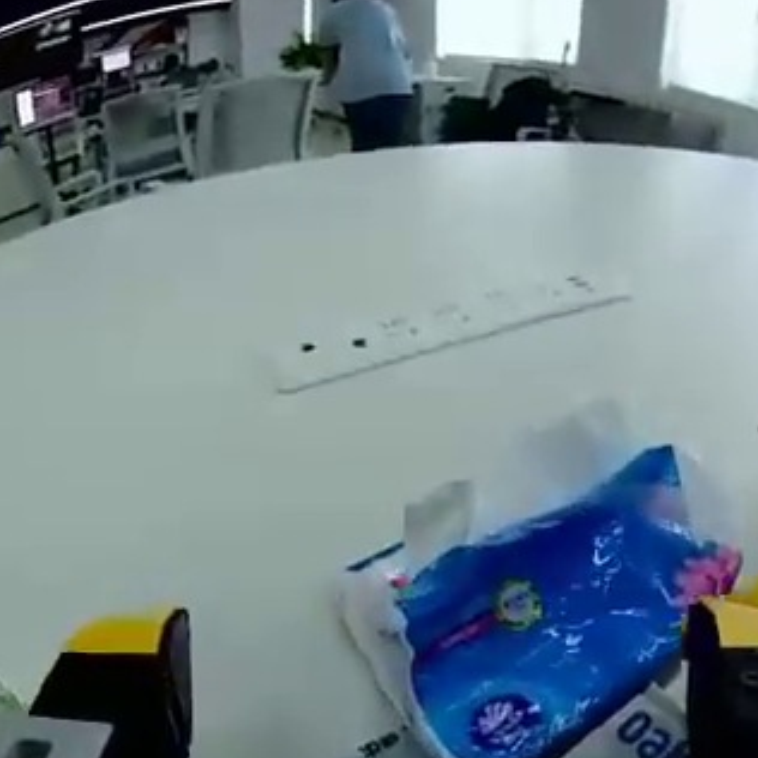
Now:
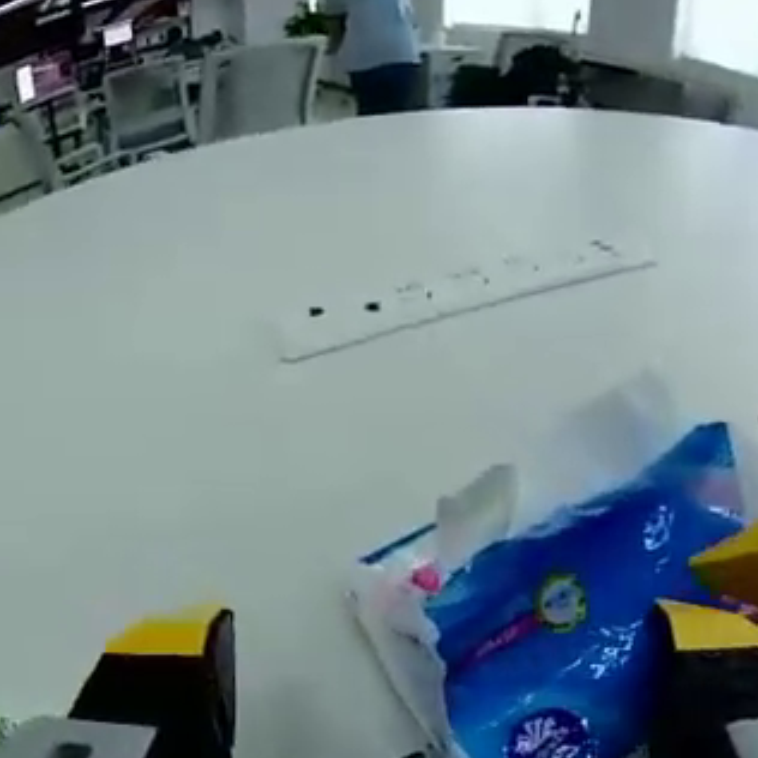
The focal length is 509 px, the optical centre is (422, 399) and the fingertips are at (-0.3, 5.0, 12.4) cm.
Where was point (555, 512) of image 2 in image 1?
[509, 524]
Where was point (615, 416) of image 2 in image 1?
[572, 439]
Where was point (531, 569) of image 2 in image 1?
[490, 574]
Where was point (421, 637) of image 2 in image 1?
[395, 631]
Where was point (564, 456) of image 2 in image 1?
[524, 475]
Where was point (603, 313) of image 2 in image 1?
[576, 345]
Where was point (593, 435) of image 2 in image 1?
[551, 456]
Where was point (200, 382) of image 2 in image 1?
[200, 410]
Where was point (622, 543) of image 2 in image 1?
[574, 553]
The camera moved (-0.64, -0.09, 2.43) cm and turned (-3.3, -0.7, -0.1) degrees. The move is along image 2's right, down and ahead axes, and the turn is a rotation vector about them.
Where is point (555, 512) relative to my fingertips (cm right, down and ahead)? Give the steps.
Match in image 1: (509, 524)
Lens distortion: small
Corrected for the turn = (509, 524) rotated by (3.3, 0.7, 0.1) degrees = (514, 494)
Parallax in x = 514 - 555 = -41 px
Pixels from centre = 514 - 422 = 92 px
Depth = (focal length * move right - pixels from centre * move ahead) / parallax = (509 * (-0.64) - 92 * 2.43) / (-41) = (-325.76 - 223.56) / (-41) = -549.32 / (-41) = 13.4 cm
Right of the camera: about 3.7 cm
Down from the camera: about 3.1 cm
From the fingertips = (right, down, depth) - fingertips = (3.7, 3.1, 13.4) - (-0.3, 5.0, 12.4) = (4.0, -1.9, 1.0) cm
Between the fingers? no
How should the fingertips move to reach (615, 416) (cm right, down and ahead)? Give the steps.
Match in image 1: (572, 439)
Lens distortion: too large to triangulate
Depth: about 16.7 cm
Right of the camera: about 6.7 cm
Down from the camera: about 0.6 cm
From the fingertips = (right, down, depth) - fingertips = (6.7, 0.6, 16.7) - (-0.3, 5.0, 12.4) = (7.0, -4.4, 4.3) cm
Between the fingers? no
